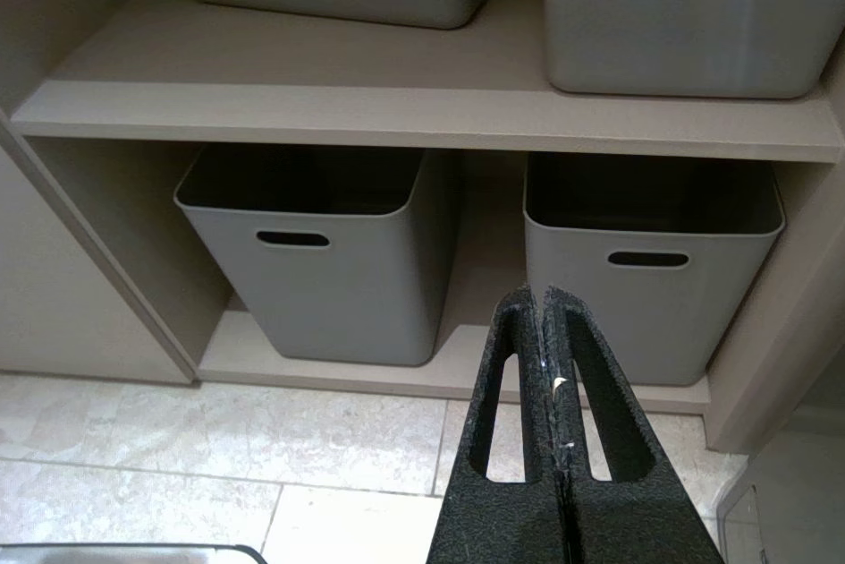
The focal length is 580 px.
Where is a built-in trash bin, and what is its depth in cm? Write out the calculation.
Location: (607, 249)
Edges: (526, 265), (753, 273)
Size in pixels = sqrt((753 - 526)^2 + (273 - 265)^2) = 227 px
True size: about 22.9 cm
Distance = focal length * true size / size in pixels = 580 * 22.9 / 227 = 58.5 cm
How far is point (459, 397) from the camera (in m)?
0.829
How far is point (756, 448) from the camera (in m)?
0.755
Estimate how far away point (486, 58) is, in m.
0.549
